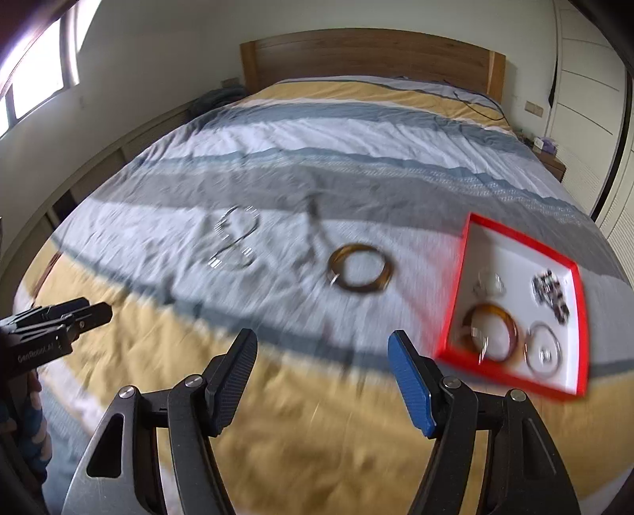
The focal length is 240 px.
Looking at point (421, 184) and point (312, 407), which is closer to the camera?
point (312, 407)

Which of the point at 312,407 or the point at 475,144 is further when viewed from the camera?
the point at 475,144

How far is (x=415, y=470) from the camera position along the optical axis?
0.462 ft

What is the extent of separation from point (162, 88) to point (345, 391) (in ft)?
6.681

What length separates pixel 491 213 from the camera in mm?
342

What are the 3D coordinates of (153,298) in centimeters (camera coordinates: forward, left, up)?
(27.2, 22.8, -3.8)

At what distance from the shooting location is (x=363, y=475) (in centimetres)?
14.4

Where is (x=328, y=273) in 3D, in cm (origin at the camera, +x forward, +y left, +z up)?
(28.8, -0.7, -0.4)

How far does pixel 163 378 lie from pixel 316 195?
1.114 feet

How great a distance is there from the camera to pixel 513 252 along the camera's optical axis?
0.905 feet

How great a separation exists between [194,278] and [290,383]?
0.609 feet

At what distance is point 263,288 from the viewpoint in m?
0.274

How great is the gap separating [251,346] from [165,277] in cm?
26.2

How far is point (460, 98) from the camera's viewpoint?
36.45 inches

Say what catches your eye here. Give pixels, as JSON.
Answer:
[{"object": "thin silver ring-shaped bracelet", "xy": [544, 351]}]

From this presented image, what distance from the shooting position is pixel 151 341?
22.9 cm

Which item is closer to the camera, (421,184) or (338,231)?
(338,231)

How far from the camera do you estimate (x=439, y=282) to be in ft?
0.863
